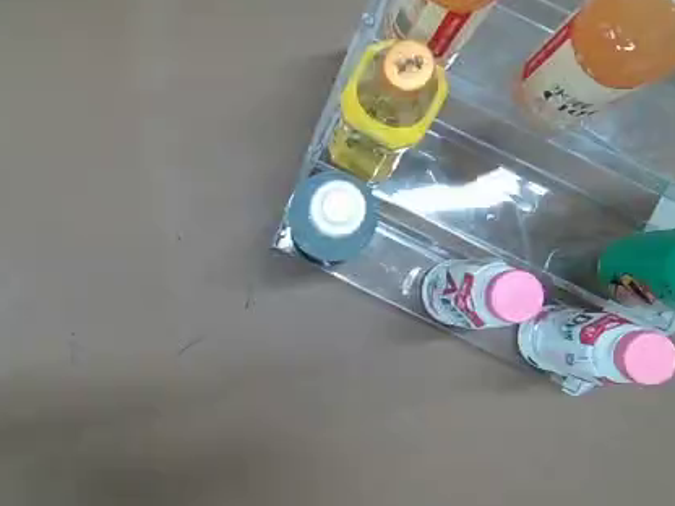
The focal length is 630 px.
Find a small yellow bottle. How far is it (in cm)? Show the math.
Pixel: (393, 96)
Edge pixels: (346, 86), (426, 131)
Span in pixels = √((426 − 346)² + (131 − 86)²) = 92 px
Real span ≈ 5.8 cm
Depth = focal length × real span / span in pixels = 630 × 5.8 / 92 = 39.7 cm
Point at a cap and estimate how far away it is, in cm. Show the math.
Pixel: (646, 354)
Edge pixels: (646, 331), (646, 383)
Span in pixels = 383 − 331 = 52 px
Real span ≈ 3.8 cm
Depth = focal length × real span / span in pixels = 630 × 3.8 / 52 = 46.0 cm
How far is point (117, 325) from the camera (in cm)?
67.3
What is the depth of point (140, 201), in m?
0.667
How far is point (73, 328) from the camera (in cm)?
67.5
